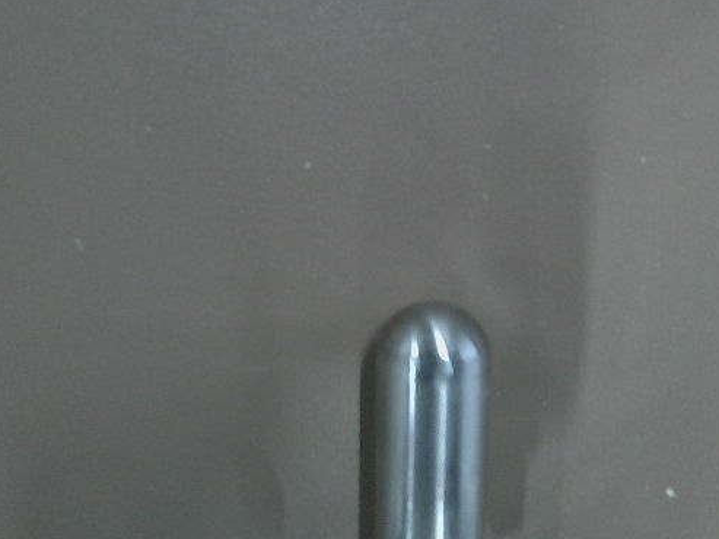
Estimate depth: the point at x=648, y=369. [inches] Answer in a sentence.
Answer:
Relative to the camera, the point at x=648, y=369 sits at a depth of 6.4 in.
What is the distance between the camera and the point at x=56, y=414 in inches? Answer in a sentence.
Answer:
The estimated depth of the point at x=56, y=414 from the camera is 6.1 in.
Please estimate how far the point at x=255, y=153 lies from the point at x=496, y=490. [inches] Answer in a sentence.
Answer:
The direct distance between the point at x=255, y=153 and the point at x=496, y=490 works out to 3.9 in.
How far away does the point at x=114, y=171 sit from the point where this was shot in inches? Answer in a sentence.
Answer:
In this image, the depth of the point at x=114, y=171 is roughly 5.6 in.
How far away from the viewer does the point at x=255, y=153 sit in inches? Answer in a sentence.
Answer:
Seen from the camera, the point at x=255, y=153 lies at a depth of 5.7 in.
